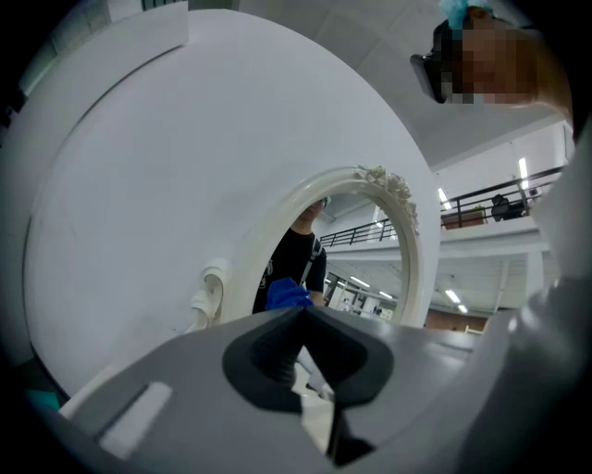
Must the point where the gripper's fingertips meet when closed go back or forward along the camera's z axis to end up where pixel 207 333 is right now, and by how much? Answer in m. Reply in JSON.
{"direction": "back", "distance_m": 0.051}

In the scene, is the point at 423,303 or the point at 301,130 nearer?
the point at 301,130

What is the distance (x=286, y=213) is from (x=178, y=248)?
197mm

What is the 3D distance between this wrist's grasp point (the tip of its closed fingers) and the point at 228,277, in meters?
0.146

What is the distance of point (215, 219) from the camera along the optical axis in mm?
214

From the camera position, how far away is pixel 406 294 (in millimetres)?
366

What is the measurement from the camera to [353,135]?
1.173ft

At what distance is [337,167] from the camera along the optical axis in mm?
286

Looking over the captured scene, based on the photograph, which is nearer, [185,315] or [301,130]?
[185,315]

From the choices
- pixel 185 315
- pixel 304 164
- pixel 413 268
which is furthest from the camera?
pixel 413 268

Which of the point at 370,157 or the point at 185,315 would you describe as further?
the point at 370,157

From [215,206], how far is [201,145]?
137 mm

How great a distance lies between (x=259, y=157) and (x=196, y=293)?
0.271 metres

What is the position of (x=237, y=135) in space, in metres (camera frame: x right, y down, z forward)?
(-0.127, -0.212, 0.236)

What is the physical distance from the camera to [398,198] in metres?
0.338

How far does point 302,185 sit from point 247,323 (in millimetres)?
233

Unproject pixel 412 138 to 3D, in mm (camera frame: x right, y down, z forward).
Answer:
(684, -605, 596)

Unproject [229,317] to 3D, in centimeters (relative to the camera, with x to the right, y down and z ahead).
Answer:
(-10.7, 12.2, 18.6)

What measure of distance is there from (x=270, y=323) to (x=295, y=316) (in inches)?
0.95

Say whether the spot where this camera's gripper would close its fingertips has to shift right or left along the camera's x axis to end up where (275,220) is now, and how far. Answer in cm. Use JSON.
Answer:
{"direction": "left", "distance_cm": 4.8}

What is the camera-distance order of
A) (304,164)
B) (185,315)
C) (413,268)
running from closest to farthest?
(185,315), (304,164), (413,268)

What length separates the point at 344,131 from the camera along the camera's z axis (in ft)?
1.132

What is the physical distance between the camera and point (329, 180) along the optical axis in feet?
0.885

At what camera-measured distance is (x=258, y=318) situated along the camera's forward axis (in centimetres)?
8.5

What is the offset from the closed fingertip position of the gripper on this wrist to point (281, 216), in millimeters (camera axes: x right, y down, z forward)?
(-37, -90, 121)

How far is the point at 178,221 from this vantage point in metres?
0.195

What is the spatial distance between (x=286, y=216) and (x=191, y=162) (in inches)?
8.33
